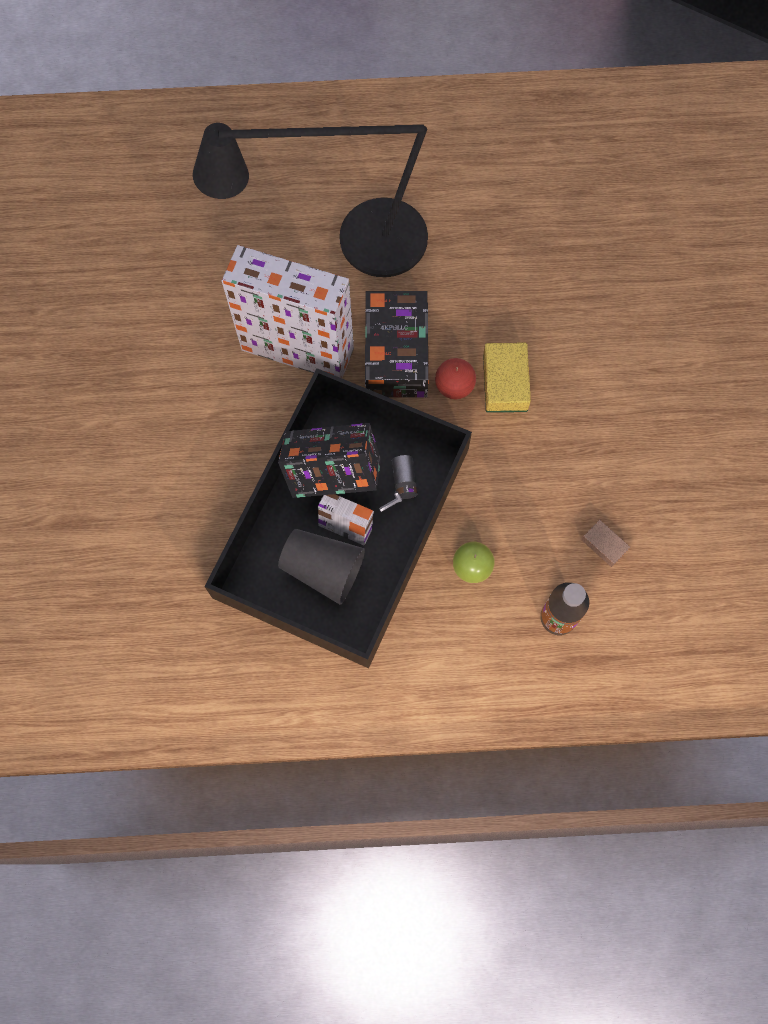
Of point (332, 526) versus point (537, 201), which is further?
point (537, 201)

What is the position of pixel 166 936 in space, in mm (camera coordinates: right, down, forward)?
(-430, 840, 2156)

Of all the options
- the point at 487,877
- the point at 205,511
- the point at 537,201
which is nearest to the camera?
the point at 205,511

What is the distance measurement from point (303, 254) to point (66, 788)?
120.2 cm

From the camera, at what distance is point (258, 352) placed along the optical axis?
175.8 centimetres

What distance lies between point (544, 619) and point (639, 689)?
0.173 meters

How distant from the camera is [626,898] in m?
2.173

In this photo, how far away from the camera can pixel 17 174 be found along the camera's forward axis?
6.165ft

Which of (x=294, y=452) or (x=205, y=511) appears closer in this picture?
(x=294, y=452)

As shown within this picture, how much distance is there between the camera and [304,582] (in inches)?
63.10

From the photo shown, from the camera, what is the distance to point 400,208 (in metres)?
1.834

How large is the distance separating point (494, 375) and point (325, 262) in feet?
1.169

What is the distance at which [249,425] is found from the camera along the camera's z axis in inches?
68.26

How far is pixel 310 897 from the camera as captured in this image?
217.7 centimetres

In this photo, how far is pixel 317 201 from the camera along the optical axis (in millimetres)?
1859

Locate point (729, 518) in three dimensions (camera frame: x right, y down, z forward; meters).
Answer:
(0.534, 0.010, 1.682)

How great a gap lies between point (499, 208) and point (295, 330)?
18.33 inches
